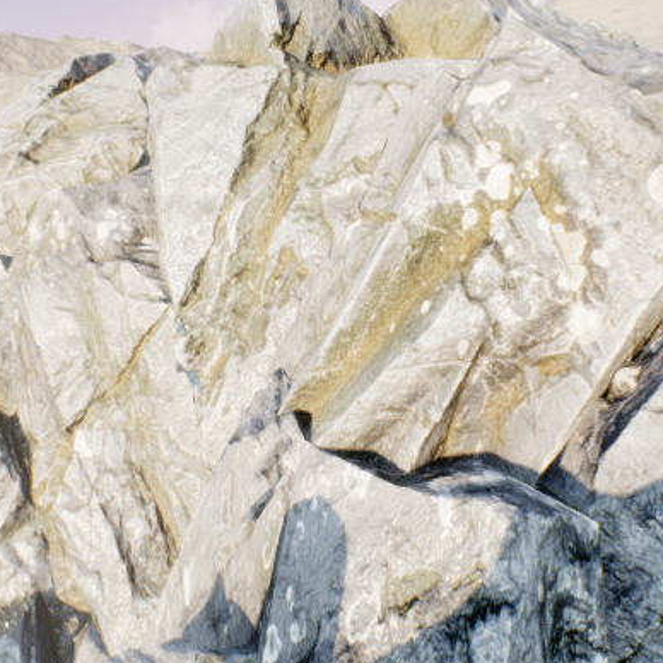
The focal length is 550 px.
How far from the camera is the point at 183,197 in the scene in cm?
1502

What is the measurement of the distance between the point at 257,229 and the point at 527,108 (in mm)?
8104

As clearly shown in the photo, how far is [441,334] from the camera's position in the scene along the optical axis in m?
7.72

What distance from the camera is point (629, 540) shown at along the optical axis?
6.23m

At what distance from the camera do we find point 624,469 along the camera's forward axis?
21.0ft

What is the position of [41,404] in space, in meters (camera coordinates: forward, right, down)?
(18.66, -10.04, 2.43)

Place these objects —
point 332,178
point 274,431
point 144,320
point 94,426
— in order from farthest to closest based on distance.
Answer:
1. point 94,426
2. point 144,320
3. point 332,178
4. point 274,431

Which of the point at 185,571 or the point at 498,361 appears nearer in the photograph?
the point at 498,361

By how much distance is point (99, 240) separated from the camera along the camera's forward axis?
54.4ft

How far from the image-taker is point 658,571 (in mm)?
6086

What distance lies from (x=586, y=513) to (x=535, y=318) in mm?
2343

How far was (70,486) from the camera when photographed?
645 inches

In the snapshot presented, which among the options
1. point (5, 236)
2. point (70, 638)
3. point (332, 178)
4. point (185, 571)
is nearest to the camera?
point (185, 571)

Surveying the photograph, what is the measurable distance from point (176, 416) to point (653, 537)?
11307 mm

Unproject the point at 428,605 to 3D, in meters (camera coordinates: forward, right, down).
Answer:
(6.17, 0.96, 2.78)

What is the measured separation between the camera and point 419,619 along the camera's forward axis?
616cm

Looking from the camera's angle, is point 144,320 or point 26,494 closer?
point 144,320

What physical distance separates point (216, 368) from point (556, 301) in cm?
924

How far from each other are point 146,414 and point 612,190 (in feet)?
42.2

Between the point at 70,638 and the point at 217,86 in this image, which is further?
the point at 70,638

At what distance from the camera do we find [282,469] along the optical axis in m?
9.40

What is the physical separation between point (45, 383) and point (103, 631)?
24.8ft

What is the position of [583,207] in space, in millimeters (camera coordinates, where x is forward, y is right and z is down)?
(7135, 3218, -1632)
